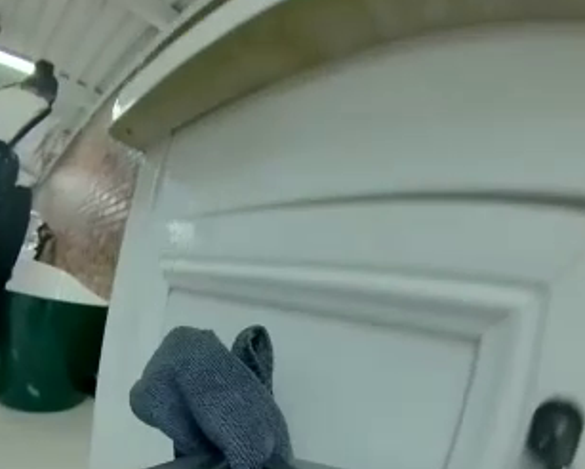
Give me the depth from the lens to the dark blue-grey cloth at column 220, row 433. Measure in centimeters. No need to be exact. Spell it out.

Eight centimetres.

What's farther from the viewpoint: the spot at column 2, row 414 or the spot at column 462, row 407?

The spot at column 2, row 414.

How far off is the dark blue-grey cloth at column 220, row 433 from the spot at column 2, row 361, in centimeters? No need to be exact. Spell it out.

One hundred thirty-four centimetres.

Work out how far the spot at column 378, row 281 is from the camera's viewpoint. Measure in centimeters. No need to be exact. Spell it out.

Twelve centimetres.

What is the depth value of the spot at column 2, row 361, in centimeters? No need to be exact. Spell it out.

Seventy-two centimetres.

